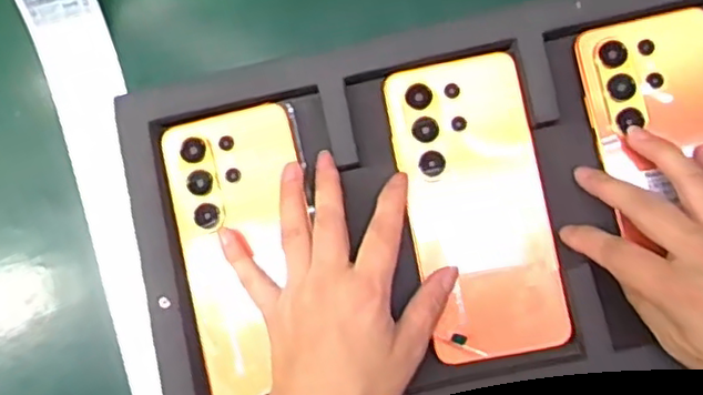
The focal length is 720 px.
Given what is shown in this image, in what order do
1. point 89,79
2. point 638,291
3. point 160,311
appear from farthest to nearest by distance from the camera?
point 89,79 → point 160,311 → point 638,291

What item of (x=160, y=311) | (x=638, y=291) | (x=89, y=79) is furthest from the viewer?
(x=89, y=79)

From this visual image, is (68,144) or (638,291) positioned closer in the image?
(638,291)

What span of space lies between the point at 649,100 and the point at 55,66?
356 mm

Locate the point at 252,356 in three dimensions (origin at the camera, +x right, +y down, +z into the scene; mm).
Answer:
(-57, 91, 411)

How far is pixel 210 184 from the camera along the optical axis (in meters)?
0.422

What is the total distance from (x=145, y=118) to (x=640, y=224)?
0.927ft

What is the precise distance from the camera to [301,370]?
1.220ft

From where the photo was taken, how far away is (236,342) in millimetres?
413

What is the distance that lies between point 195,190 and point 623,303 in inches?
9.76

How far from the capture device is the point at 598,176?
1.322 feet

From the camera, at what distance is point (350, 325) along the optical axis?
0.369m

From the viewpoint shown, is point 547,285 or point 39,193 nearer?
point 547,285

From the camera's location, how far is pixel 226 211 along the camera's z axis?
0.422m

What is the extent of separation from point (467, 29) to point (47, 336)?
1.047 feet

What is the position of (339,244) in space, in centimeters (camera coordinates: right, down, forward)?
(-0.6, 2.6, 39.3)

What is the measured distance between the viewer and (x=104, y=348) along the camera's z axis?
44.0cm

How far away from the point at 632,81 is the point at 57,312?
14.67 inches

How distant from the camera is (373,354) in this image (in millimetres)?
366

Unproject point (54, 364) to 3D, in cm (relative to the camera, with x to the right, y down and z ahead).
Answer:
(-18.5, 10.4, 44.6)

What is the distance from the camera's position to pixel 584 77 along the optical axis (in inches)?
16.26

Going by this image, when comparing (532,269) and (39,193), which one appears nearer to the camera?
(532,269)
